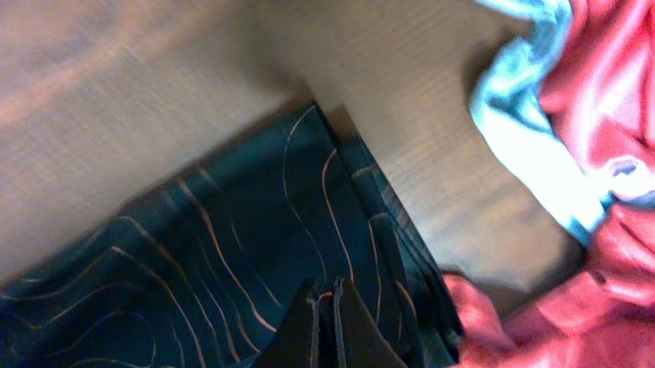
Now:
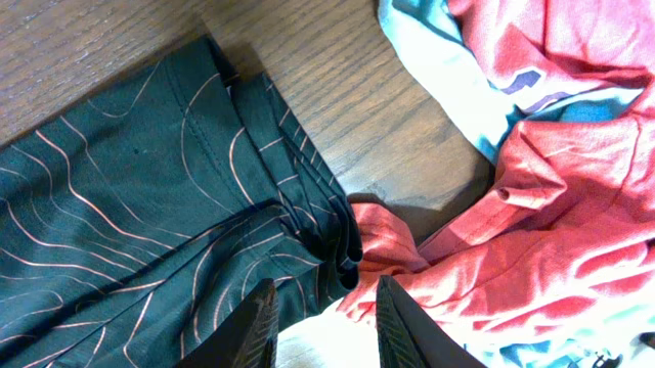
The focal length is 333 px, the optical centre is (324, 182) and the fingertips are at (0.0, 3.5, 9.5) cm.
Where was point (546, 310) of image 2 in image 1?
out of view
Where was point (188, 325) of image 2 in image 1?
out of view
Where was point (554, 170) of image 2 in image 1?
out of view
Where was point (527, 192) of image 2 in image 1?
[627, 279]
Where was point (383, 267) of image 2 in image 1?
[470, 343]
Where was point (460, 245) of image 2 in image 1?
[548, 325]
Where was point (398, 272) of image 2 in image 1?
[484, 349]
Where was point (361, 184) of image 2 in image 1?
[445, 256]
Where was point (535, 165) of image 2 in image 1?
[635, 251]
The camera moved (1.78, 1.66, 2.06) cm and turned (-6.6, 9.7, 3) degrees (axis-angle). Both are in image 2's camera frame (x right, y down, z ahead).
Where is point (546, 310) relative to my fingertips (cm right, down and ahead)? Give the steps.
In image 1: out of view, so can't triangulate
Depth ≈ 19.1 cm
Right of the camera ≈ 12.9 cm
Down from the camera ≈ 7.4 cm
Offset = (right, down, depth) - fingertips = (12.9, 7.4, 19.1) - (0.0, 3.5, 9.5) = (12.9, 3.9, 9.6) cm
Between the fingers? no
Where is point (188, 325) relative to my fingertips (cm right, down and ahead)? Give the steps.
In image 1: out of view, so can't triangulate
Depth ≈ 18.9 cm
Right of the camera = (x - centre x) × depth / focal length = (188 - 324) × 18.9 / 333 = -7.7 cm
Down from the camera = (y - centre y) × depth / focal length = (325 - 182) × 18.9 / 333 = 8.1 cm
Offset = (right, down, depth) - fingertips = (-7.7, 8.1, 18.9) - (0.0, 3.5, 9.5) = (-7.7, 4.6, 9.4) cm
Between the fingers? no
